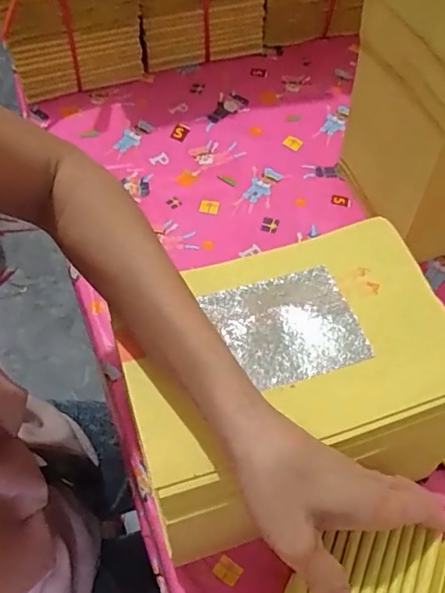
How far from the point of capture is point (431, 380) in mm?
350

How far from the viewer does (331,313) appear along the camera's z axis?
384 millimetres

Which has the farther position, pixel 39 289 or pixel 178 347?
pixel 39 289

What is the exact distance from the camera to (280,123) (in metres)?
0.70

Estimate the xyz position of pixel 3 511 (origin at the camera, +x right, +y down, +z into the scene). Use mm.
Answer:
(-155, 153, 351)

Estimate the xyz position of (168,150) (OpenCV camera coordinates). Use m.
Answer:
(-0.066, -0.170, 0.674)

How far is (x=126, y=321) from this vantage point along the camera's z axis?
345mm

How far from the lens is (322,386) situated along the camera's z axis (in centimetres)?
35.1

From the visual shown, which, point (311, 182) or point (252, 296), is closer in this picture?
point (252, 296)

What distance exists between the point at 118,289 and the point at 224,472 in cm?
13.3

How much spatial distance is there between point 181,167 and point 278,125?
0.456 ft

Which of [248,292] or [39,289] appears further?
[39,289]

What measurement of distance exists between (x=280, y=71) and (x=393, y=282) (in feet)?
1.53

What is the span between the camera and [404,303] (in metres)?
0.39

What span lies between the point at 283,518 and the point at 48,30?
0.63 meters

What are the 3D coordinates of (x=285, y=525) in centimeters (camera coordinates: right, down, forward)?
(3.2, 11.7, 25.1)

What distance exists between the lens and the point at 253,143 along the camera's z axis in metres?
0.69

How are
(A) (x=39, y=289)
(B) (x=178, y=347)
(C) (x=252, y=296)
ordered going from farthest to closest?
(A) (x=39, y=289) > (C) (x=252, y=296) > (B) (x=178, y=347)

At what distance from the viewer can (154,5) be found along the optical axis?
2.265 ft

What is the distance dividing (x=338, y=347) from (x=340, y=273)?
0.07 metres

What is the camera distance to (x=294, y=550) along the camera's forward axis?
249mm

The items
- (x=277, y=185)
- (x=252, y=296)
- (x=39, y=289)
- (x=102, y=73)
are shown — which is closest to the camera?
(x=252, y=296)

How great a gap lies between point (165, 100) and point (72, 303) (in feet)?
2.73
